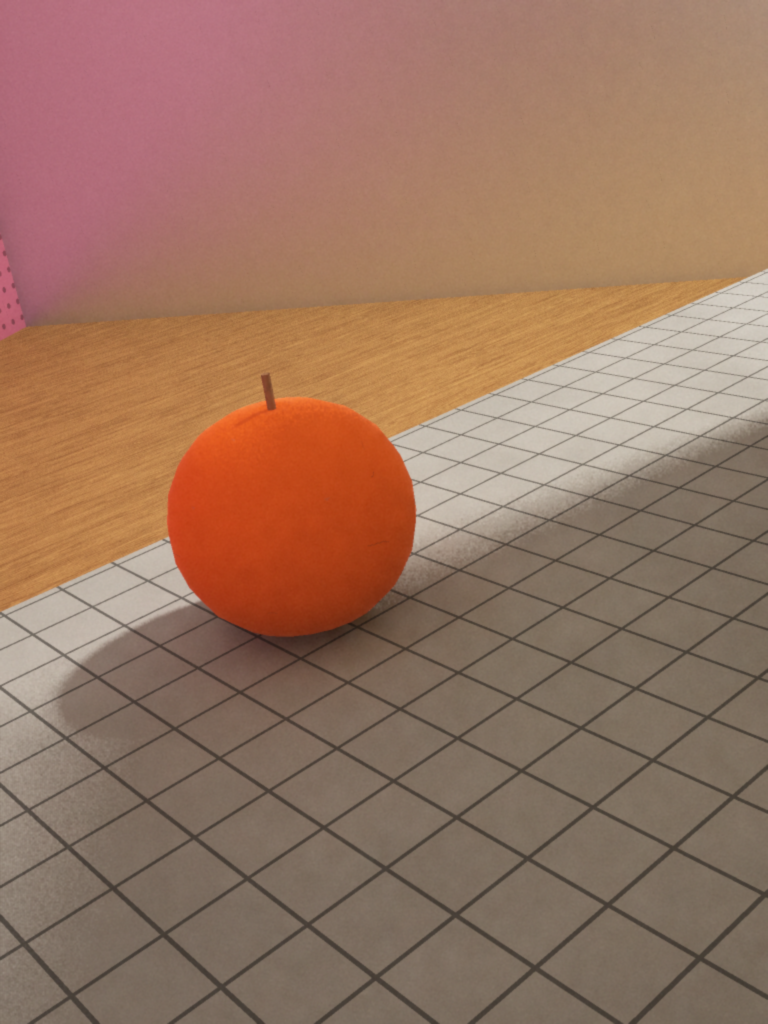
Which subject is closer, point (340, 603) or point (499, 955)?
point (499, 955)

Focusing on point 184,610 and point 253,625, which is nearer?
point 253,625

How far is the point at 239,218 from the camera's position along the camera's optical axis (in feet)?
11.477

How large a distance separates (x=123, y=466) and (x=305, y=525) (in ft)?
7.431

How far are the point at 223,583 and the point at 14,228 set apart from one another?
3.706 meters

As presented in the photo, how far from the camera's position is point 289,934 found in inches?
9.20

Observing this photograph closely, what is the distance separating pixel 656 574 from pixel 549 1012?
0.533 feet

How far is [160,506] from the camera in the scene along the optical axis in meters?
2.269

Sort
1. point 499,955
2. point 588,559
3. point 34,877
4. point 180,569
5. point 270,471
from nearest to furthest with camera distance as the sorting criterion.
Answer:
point 499,955 < point 34,877 < point 270,471 < point 180,569 < point 588,559

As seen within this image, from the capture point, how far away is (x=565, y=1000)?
20.9 cm

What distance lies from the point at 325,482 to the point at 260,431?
0.078ft

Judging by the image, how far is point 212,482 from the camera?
0.312 m

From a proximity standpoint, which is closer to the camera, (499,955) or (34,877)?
(499,955)

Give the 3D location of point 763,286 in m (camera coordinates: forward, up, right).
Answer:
(0.605, 0.115, 0.193)

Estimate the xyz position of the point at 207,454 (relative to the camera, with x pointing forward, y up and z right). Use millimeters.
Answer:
(318, 15, -47)

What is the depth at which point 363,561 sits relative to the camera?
0.314 meters

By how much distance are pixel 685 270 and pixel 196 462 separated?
306.7cm

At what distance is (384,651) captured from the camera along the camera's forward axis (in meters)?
0.328

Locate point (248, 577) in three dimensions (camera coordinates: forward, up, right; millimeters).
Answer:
(310, -17, -35)

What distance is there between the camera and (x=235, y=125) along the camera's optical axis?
11.090 feet

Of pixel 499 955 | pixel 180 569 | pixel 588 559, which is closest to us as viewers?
pixel 499 955

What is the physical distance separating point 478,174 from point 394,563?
3.075m

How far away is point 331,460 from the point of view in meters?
0.311
